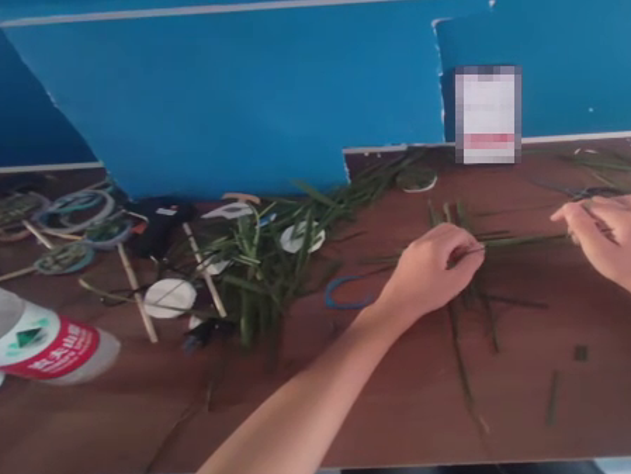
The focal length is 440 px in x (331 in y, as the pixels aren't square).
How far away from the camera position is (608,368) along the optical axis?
34.3cm

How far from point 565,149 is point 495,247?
24.3 centimetres

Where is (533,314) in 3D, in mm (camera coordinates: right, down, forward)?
(207, 101, 394)

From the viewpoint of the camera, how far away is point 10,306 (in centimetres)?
40.7

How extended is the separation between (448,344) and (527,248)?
0.161 metres

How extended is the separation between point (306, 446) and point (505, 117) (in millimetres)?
482

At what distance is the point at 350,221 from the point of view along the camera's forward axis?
0.552 m

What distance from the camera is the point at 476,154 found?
0.550 metres

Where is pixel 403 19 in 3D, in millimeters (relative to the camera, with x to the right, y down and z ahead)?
(86, -294, 424)

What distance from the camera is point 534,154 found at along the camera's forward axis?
533mm

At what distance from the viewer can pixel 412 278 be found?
403 millimetres

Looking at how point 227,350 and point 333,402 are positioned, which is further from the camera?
point 227,350

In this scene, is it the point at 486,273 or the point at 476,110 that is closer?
the point at 486,273

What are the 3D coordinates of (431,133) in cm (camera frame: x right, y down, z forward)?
(13.6, -16.5, 50.3)

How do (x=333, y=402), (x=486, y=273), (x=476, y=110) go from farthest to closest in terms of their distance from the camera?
(x=476, y=110), (x=486, y=273), (x=333, y=402)

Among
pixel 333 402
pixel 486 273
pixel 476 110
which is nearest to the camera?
pixel 333 402

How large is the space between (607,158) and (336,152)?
0.362 m

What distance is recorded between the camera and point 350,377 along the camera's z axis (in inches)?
14.91

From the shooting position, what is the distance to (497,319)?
1.327ft

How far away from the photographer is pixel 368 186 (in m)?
0.582

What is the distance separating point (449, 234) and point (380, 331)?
0.135 metres

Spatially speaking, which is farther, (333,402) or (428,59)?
(428,59)

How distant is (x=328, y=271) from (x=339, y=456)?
22.5 centimetres
